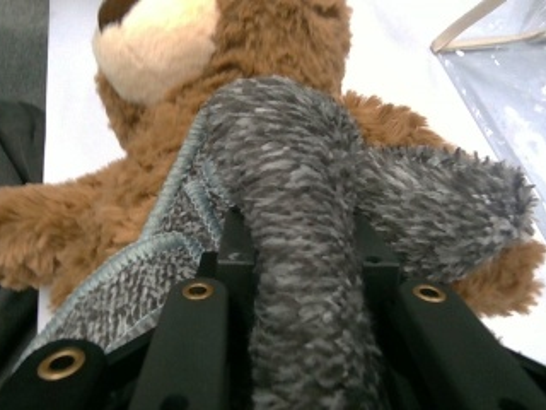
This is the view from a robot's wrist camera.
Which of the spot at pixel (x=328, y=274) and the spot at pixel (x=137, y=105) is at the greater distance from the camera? The spot at pixel (x=137, y=105).
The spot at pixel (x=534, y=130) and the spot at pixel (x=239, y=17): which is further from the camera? The spot at pixel (x=534, y=130).
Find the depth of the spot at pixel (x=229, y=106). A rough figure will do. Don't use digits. Nine centimetres.
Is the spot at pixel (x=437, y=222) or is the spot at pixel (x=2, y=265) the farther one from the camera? The spot at pixel (x=2, y=265).
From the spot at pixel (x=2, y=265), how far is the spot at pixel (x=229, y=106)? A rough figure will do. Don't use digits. Thirteen centimetres.
